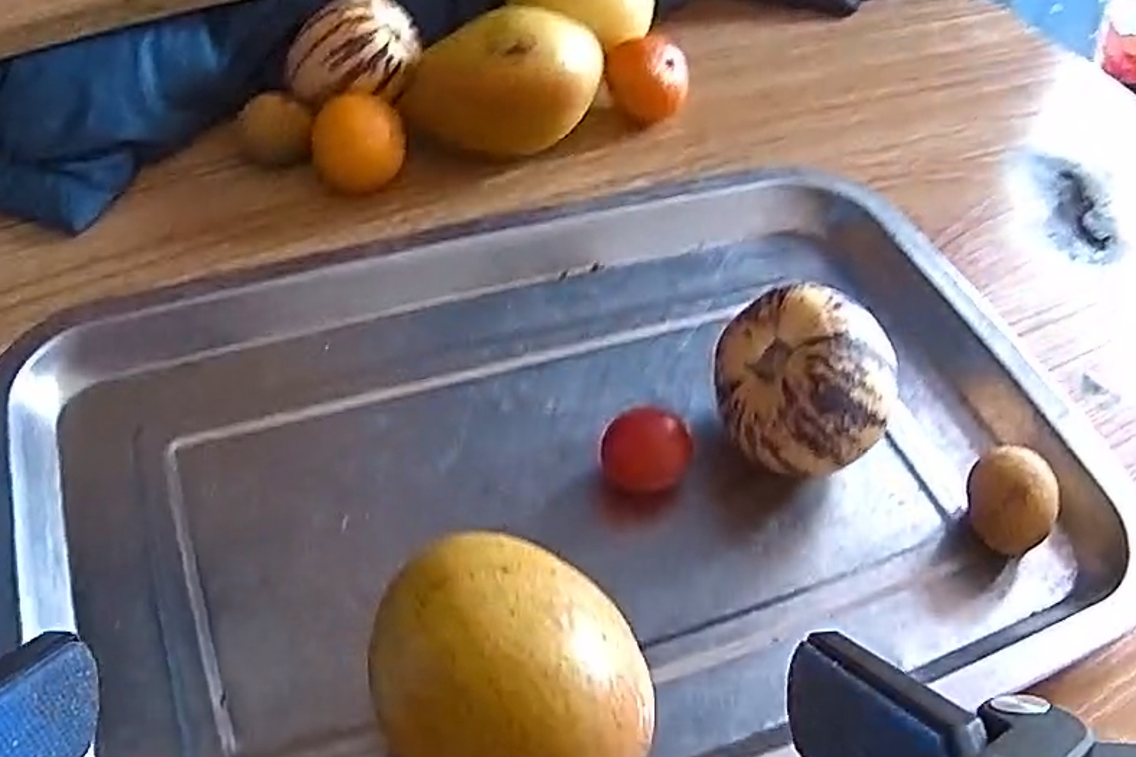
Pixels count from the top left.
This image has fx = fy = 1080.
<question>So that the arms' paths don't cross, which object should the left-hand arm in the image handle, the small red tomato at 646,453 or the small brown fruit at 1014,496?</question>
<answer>The small red tomato</answer>
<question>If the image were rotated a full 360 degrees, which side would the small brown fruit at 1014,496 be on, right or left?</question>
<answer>Right</answer>
